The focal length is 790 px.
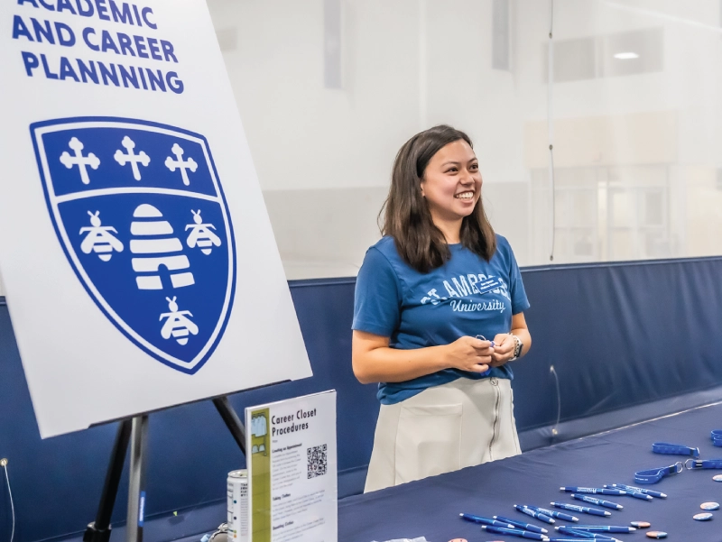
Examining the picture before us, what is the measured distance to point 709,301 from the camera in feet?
14.3

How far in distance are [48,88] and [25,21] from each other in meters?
0.11

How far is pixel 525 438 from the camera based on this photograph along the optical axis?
337 cm

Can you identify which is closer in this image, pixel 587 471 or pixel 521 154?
pixel 587 471

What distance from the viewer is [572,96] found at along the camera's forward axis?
3.88 meters

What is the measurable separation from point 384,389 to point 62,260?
2.73 feet

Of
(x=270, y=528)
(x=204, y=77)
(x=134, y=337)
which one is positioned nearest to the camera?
(x=270, y=528)

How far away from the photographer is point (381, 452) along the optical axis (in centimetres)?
181

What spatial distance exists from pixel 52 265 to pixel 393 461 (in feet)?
3.02

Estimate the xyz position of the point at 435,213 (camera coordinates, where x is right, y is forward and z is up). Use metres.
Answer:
(0.17, 1.83, 0.13)

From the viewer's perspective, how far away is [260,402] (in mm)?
2492

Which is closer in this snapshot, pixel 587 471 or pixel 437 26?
pixel 587 471

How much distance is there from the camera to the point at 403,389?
68.2 inches

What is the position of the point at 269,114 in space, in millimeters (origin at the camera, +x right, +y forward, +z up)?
(-312, 2703, 531)

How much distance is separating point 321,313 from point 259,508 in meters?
1.68

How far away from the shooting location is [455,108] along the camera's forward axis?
3.31 meters

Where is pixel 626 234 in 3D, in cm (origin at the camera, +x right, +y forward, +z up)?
(144, 429, 20)

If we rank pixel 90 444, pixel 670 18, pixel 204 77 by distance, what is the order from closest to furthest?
pixel 204 77
pixel 90 444
pixel 670 18

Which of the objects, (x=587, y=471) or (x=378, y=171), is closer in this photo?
(x=587, y=471)

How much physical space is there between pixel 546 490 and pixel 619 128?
3.16 meters

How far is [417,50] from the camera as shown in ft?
10.4

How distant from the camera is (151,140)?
1.34 metres

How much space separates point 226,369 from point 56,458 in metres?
0.98
